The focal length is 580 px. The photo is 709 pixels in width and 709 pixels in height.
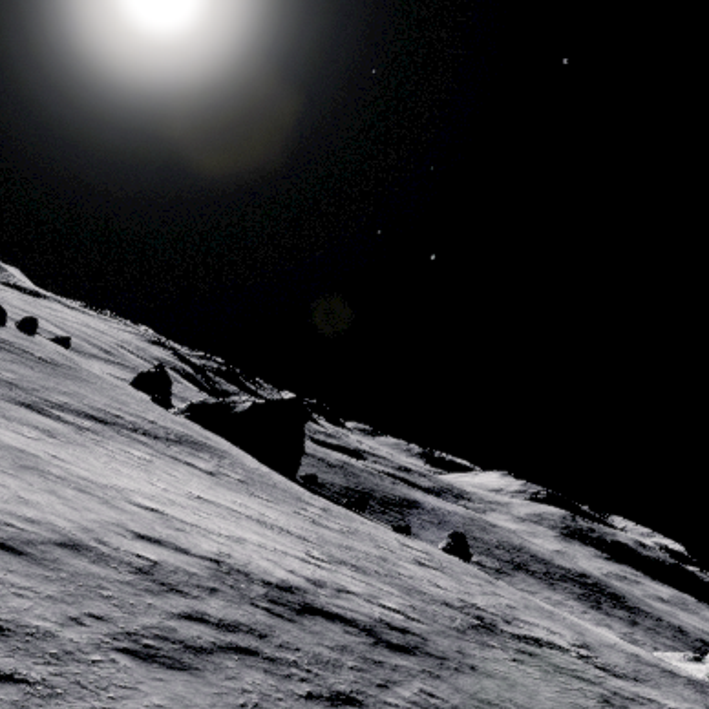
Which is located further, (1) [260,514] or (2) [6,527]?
(1) [260,514]

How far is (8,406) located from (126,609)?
15359 millimetres

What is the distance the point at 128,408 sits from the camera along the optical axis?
35006mm

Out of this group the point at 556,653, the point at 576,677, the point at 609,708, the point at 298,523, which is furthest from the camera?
the point at 298,523

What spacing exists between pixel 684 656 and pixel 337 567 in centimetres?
3810

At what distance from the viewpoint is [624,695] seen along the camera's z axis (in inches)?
691

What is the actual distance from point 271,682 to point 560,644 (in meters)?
15.8

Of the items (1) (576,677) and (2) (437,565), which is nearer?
(1) (576,677)

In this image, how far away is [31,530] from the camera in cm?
1145

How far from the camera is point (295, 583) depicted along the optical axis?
15.2 metres

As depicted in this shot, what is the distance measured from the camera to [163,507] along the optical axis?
17.3 m

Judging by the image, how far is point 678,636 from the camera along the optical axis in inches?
2913

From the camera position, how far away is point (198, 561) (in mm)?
13688

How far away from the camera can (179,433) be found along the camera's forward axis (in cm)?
3428

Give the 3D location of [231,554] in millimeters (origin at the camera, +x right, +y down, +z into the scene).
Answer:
(-3277, 5452, 15369)

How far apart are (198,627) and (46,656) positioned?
309 cm

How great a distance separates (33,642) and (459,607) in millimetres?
15845

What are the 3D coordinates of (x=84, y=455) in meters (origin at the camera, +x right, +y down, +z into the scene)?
(-8.87, 3.49, 19.46)

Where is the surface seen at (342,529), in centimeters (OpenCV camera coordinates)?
(-50, 803, 2581)

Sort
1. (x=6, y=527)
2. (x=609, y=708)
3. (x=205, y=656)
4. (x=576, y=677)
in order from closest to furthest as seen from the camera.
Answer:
(x=205, y=656) < (x=6, y=527) < (x=609, y=708) < (x=576, y=677)

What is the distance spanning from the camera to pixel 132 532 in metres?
13.8

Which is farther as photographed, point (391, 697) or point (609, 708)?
point (609, 708)

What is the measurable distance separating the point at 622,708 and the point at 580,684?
1.26m
